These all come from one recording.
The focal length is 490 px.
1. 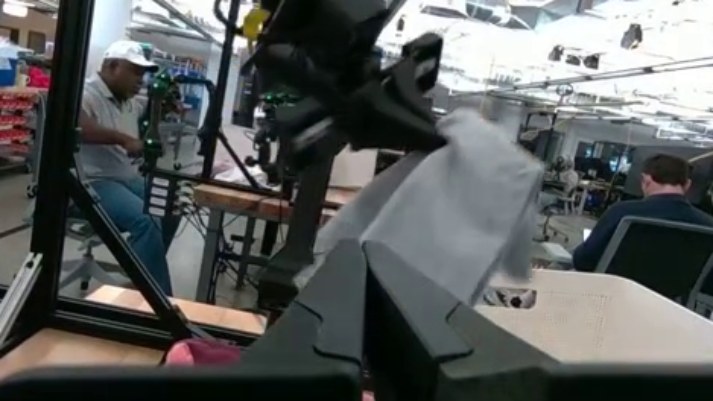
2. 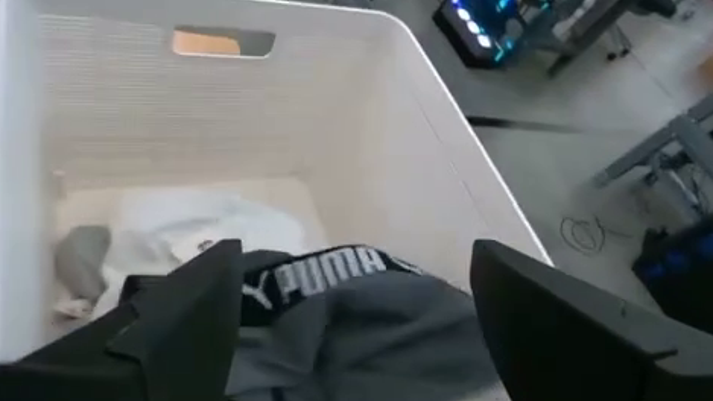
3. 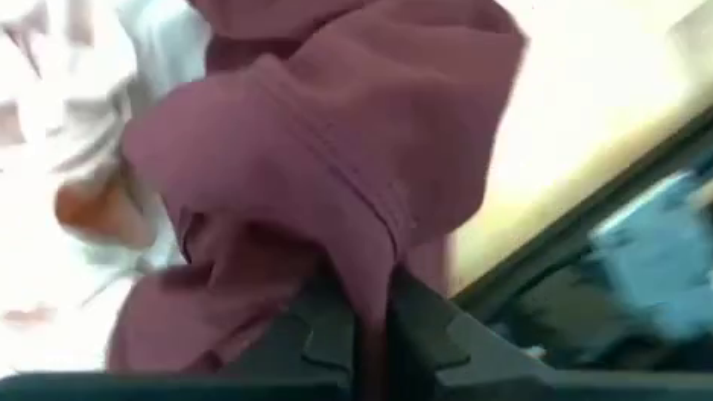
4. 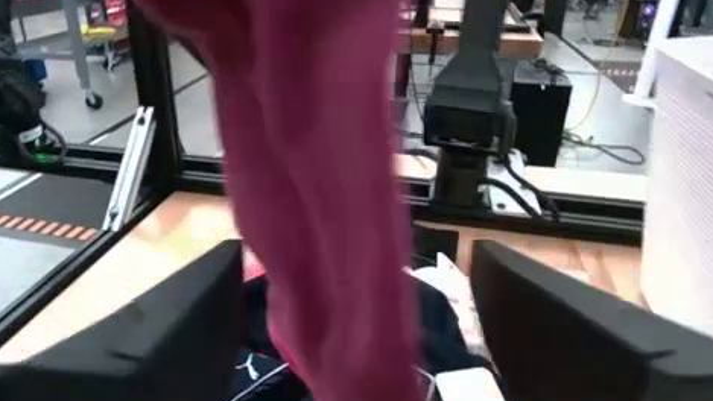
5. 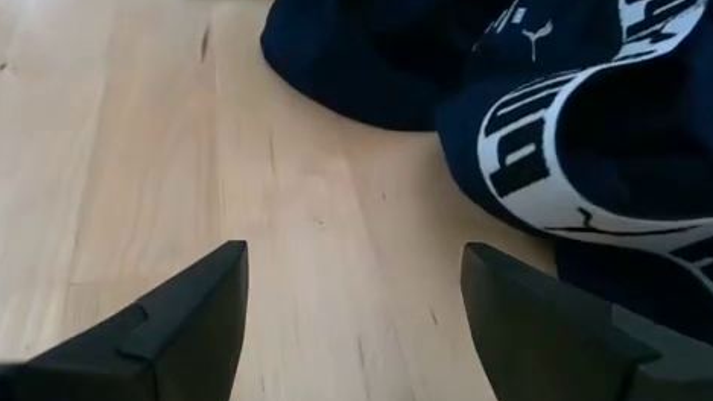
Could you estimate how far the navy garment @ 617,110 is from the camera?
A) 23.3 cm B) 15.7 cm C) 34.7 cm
B
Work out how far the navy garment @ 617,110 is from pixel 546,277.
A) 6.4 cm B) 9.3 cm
B
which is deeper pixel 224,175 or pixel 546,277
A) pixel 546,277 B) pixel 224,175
B
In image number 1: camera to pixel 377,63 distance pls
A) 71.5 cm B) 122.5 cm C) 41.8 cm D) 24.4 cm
C
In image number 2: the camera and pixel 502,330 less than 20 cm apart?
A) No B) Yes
B
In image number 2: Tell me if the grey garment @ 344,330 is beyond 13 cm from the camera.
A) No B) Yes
B
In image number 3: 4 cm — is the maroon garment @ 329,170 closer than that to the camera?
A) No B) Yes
A
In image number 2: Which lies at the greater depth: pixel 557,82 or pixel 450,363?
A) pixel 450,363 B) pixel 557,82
B
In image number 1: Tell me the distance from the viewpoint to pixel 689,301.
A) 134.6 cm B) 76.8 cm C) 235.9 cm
C
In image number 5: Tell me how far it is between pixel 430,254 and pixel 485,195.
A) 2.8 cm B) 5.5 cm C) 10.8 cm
A
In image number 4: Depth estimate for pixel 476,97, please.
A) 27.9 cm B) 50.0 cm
B
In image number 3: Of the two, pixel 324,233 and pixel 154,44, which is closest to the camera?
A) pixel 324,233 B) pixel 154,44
A
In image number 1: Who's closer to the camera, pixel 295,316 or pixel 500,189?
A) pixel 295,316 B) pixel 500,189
A
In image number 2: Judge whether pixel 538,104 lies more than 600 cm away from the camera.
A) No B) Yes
A
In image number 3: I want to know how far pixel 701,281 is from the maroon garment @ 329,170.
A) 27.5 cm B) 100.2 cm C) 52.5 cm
A
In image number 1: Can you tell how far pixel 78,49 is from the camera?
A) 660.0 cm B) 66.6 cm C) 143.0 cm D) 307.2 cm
B
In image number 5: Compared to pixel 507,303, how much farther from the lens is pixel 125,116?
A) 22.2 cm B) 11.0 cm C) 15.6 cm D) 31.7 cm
B
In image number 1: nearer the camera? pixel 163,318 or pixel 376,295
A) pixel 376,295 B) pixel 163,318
A
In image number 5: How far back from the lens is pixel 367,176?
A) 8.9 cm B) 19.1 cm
B
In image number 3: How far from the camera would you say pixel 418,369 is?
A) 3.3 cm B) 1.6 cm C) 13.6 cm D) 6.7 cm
D
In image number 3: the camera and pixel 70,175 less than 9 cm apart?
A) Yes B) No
B
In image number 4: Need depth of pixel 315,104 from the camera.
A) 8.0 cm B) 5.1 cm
A
